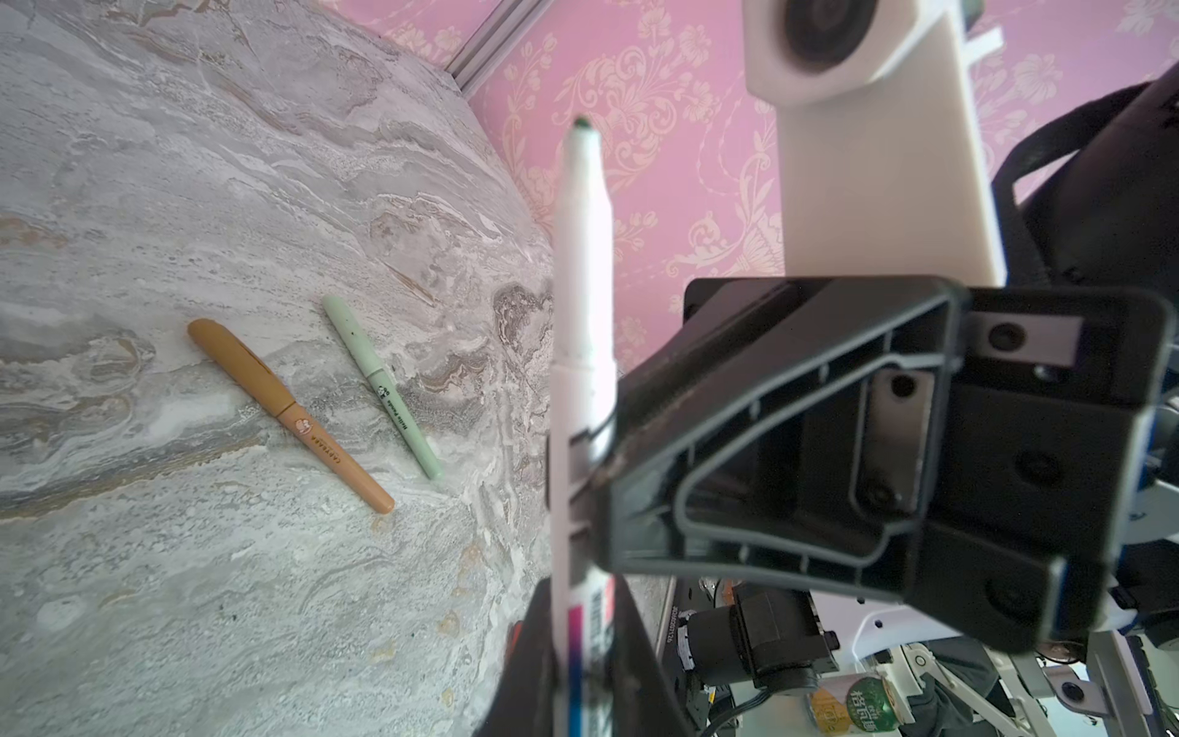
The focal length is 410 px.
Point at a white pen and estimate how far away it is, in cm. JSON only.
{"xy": [583, 377], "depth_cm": 5.7}
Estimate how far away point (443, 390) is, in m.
0.34
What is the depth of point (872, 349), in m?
0.08
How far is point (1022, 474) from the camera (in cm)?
7.9
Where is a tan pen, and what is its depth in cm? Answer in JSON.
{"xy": [215, 339], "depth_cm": 21.4}
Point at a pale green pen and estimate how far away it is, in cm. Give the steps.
Pixel: (341, 315)
Edges: (328, 296), (439, 475)
Span in the image = sqrt((439 - 328)^2 + (475 - 296)^2) = 211 px
True span ≈ 13.7 cm
Depth = focal length * true span / span in the image = 410 * 13.7 / 211 = 26.6 cm
